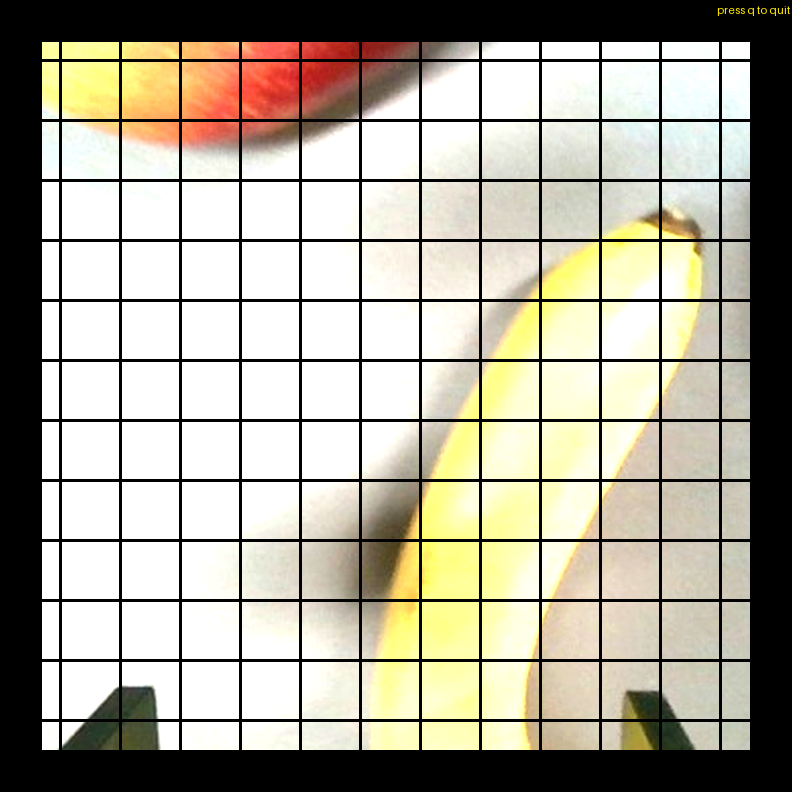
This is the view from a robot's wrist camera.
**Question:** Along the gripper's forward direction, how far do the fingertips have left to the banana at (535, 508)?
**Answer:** 0.015m

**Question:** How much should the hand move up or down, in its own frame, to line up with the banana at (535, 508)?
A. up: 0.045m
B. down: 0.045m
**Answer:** A

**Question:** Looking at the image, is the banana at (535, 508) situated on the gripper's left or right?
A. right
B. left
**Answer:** A

